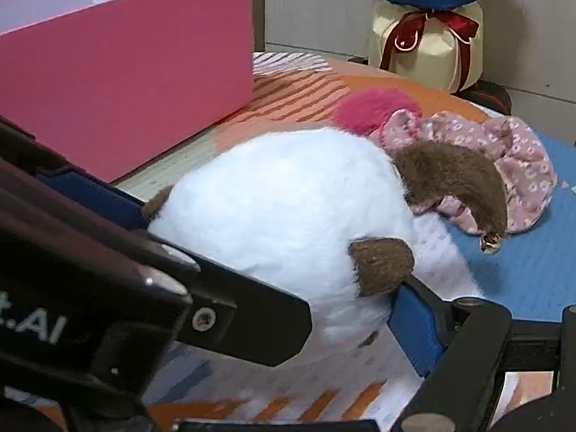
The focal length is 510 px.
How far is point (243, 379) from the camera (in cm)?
18.6
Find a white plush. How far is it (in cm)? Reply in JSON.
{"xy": [277, 209], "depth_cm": 12.5}
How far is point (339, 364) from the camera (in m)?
0.192
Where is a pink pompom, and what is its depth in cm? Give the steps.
Pixel: (362, 113)
Edges: (334, 123), (410, 96)
Span in the image = sqrt((410 - 334)^2 + (123 - 96)^2) = 81 px
Actual span: about 5.5 cm
Depth = focal length * actual span / span in the image = 510 * 5.5 / 81 = 34.6 cm
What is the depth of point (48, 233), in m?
0.065
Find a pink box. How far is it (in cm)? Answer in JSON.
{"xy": [113, 60], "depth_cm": 27.8}
